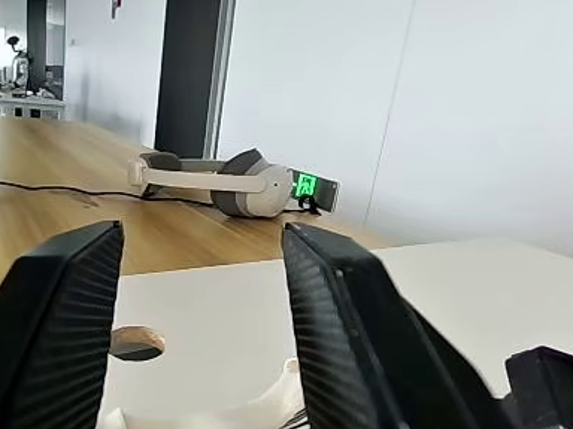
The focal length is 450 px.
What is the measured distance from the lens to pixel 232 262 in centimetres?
54.4

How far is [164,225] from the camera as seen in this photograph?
0.65 m

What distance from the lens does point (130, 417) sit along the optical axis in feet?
0.85

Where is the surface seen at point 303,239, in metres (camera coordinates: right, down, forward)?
(0.003, 0.005, 0.084)

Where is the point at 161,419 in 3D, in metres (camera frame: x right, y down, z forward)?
(-0.075, 0.124, 0.264)

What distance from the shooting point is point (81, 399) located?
6.9cm

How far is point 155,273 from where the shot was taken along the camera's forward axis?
472mm

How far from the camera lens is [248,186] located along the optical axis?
712 mm

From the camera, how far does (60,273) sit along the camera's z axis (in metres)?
0.07

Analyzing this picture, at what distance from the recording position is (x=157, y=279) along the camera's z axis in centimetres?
45.3

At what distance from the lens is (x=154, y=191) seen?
2.596 feet

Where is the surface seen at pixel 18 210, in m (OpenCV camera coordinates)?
(-0.380, -0.005, 0.593)
